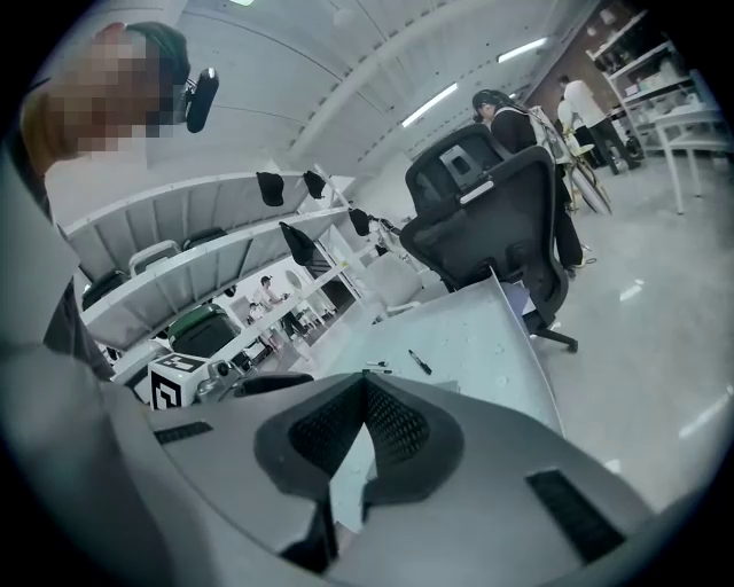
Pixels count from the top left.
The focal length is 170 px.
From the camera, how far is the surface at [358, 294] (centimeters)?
204.3 centimeters from the camera.
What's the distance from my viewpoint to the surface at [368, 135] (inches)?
Estimated at 108.0 inches.
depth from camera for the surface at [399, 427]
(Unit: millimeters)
The camera is 67 millimeters from the surface at [399, 427].
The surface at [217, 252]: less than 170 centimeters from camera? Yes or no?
yes
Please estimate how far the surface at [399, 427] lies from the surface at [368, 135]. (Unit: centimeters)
~408.4 centimeters
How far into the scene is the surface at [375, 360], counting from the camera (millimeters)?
Somewhere near 595 millimeters.
